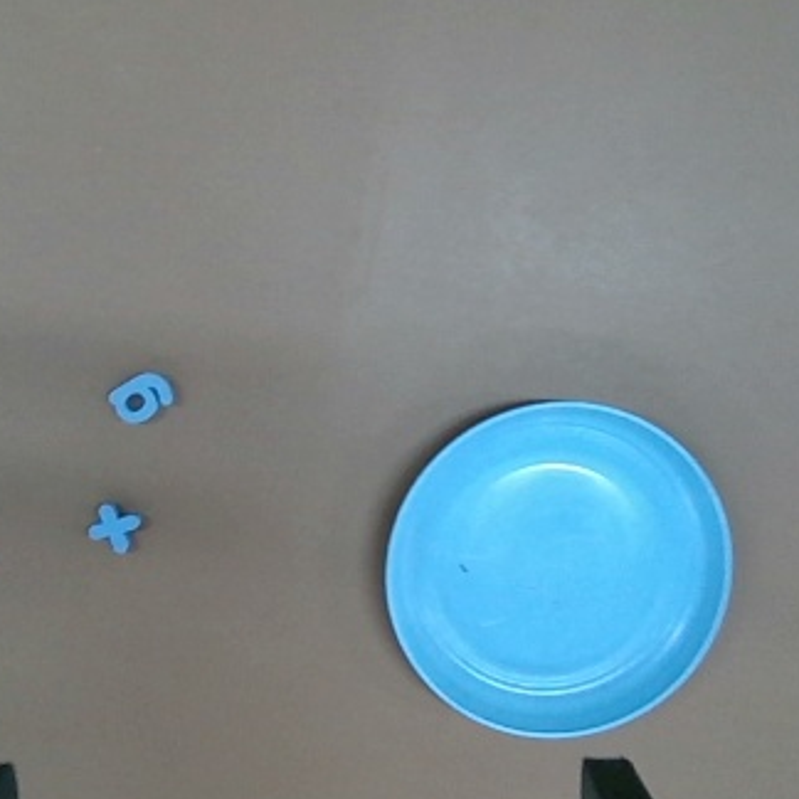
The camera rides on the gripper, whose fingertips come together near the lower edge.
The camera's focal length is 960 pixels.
gripper approach distance the blue plate seen at 558,563:
0.39 m
required lateral move for the blue plate seen at 558,563:
right
